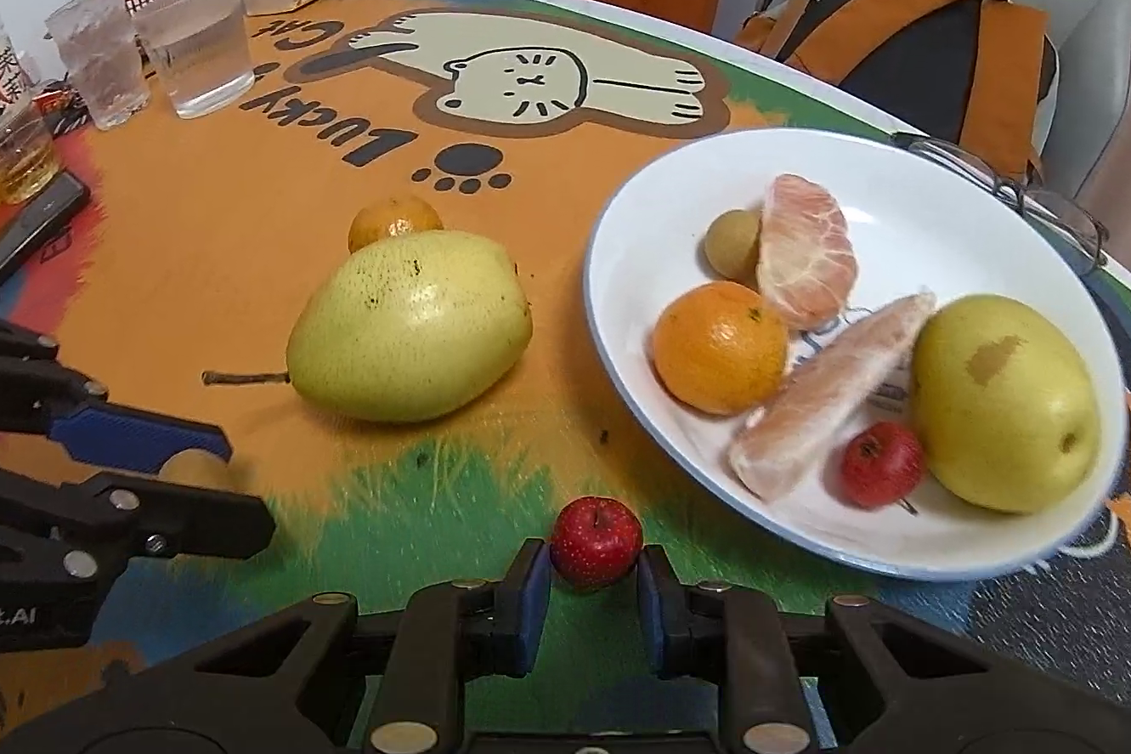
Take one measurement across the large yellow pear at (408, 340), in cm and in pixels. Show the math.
True size ≈ 5.7 cm
Opposite edges: (393, 237), (421, 421)
Size in the image = √((421 - 393)² + (421 - 237)²) = 186 px
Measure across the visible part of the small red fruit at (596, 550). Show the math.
True size ≈ 2.2 cm
Opposite edges: (596, 496), (596, 588)
Size in the image = 588 - 496 = 92 px
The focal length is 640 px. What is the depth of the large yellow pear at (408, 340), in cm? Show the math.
Depth = focal length · true size / size in the image = 640 · 5.7 / 186 = 19.6 cm
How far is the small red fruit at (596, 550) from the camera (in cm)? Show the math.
Depth = focal length · true size / size in the image = 640 · 2.2 / 92 = 15.3 cm
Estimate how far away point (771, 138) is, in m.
0.25
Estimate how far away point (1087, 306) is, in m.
0.20
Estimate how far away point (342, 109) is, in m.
0.36
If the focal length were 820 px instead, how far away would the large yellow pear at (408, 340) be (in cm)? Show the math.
Depth = focal length · true size / size in the image = 820 · 5.7 / 186 = 25.1 cm
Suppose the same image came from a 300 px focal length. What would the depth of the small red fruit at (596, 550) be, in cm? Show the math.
Depth = focal length · true size / size in the image = 300 · 2.2 / 92 = 7.2 cm
